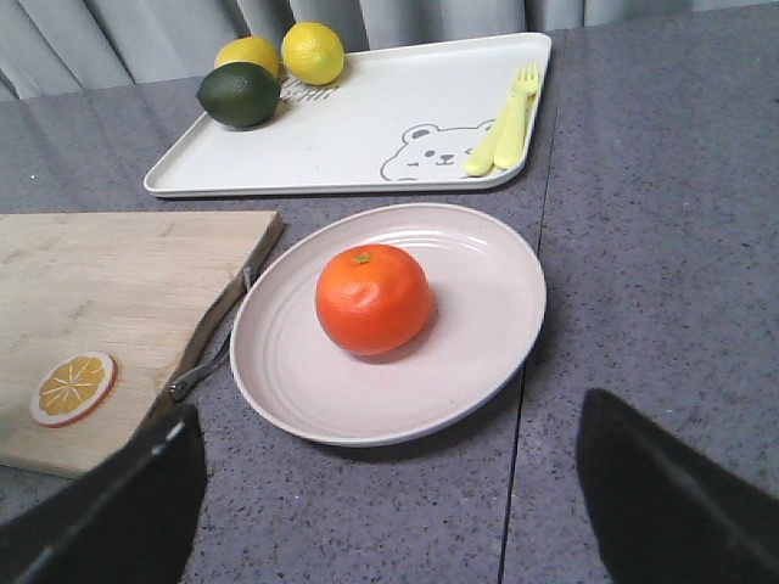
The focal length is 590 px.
The glossy red-orange orange at pixel (374, 295) is located 0.217m from the end effector's fingertips.
Depth-wise, along the approach, the wide off-white plate at pixel (329, 396) lies in front of the fingers by 0.210m.
Lining my fingers up with the wide off-white plate at pixel (329, 396) takes a sideways move of 0.036m left.
